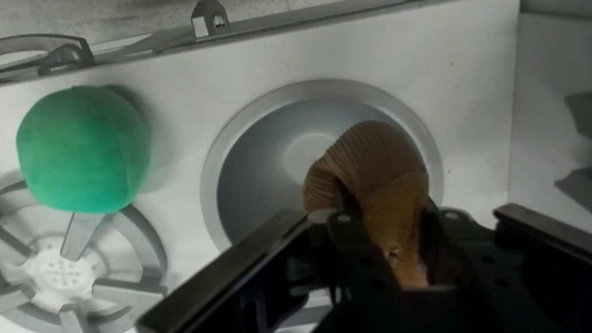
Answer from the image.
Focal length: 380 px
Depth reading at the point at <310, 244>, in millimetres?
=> 121
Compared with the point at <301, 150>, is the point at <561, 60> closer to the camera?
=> Yes
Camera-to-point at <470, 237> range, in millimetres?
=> 111
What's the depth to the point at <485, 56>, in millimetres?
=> 217
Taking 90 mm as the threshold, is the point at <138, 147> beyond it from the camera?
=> Yes
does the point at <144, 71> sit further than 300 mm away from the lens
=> No
